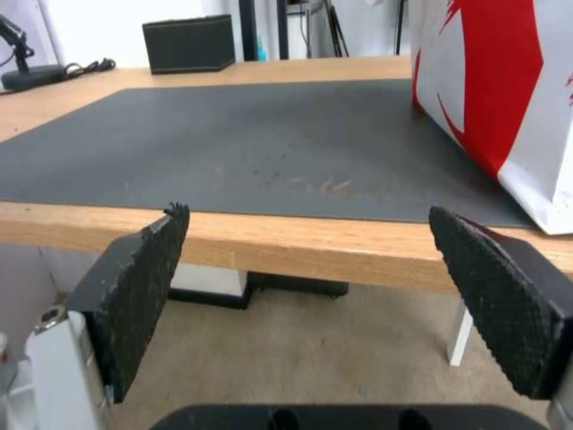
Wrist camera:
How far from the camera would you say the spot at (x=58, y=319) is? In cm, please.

6.8 cm

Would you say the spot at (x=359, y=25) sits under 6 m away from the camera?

yes

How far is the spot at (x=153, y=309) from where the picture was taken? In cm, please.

9.3 cm

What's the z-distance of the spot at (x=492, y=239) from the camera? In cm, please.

9.2 cm

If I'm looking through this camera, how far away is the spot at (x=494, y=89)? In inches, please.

8.3 in

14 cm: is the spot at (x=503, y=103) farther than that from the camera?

yes

